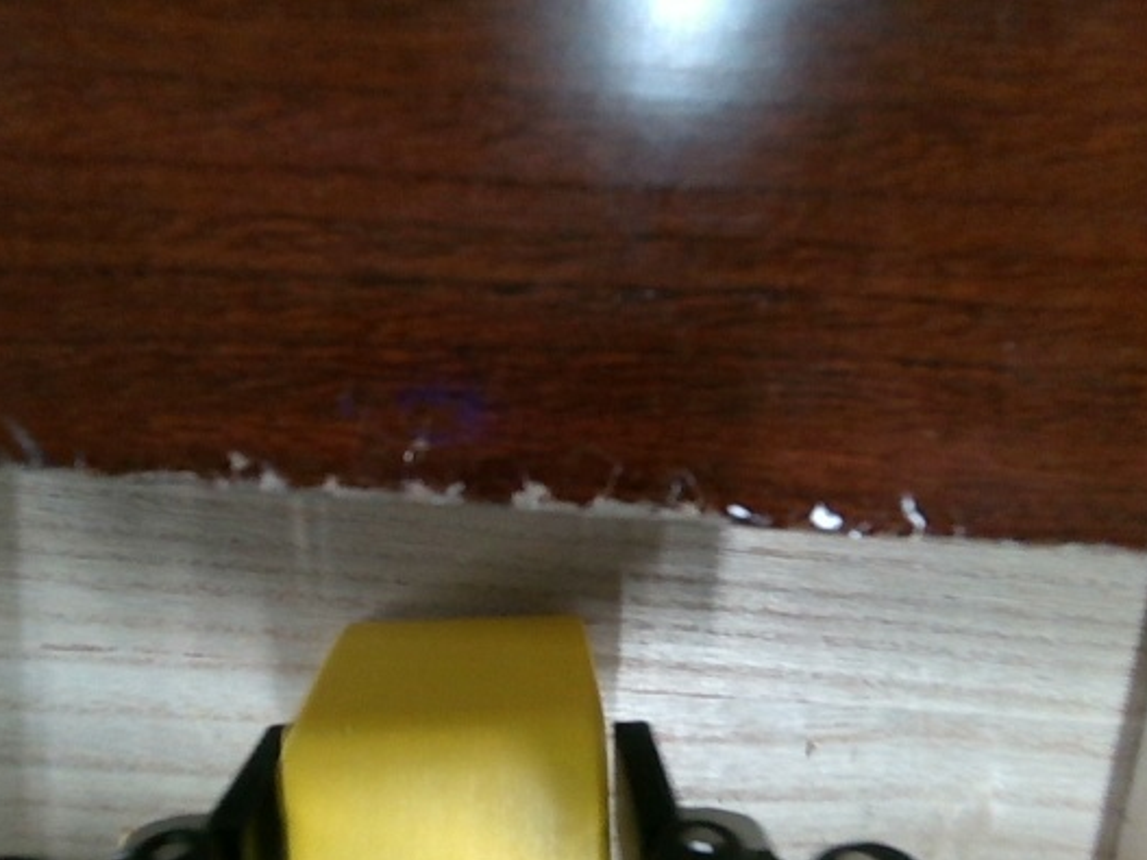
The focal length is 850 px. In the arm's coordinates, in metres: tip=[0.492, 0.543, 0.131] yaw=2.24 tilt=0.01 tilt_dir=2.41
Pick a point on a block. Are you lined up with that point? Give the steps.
Block: at (445, 800)
Going straight down, the gripper lands at: (459, 760)
Gap right in the picture ≈ 0.000 m
Gap up in the picture ≈ 0.013 m (measured in the arm's xy plane; from this camera angle, the point appears below the landing spot)
Picture right, in the arm's axes = (cos(yaw), sin(yaw)) = (cos(2.24), sin(2.24)) = (-0.620, 0.784)
Picture up, in the arm's axes = (-sin(yaw), cos(yaw)) = (-0.784, -0.620)
Move = gap right × picture right + gap up × picture up = 0.000 × (-0.620, 0.784) + 0.013 × (-0.784, -0.620) = (-0.010, -0.008) m
Target = tip + move = (0.492, 0.543) + (-0.010, -0.008) = (0.482, 0.535) m
Length of the move = √((-0.010)² + (-0.008)²) = 0.013 m
Lined up (within 0.02 m)? 0.013 < 0.02, so yes
